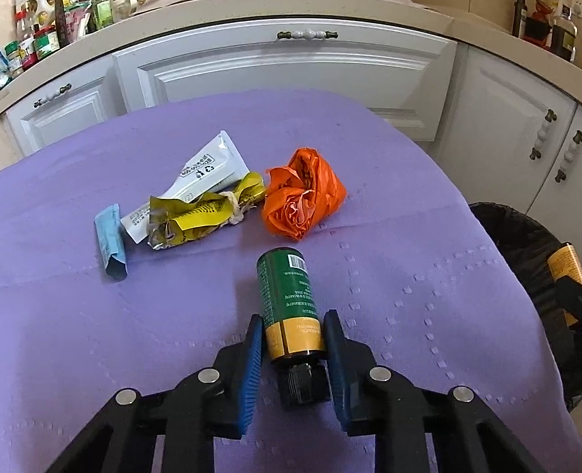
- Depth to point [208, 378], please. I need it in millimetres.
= 74
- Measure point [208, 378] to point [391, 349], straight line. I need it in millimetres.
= 81
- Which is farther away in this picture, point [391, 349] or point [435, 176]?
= point [435, 176]
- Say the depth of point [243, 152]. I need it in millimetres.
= 233
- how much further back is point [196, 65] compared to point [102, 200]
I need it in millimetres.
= 258
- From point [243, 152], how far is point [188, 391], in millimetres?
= 204
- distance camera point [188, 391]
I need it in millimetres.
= 68
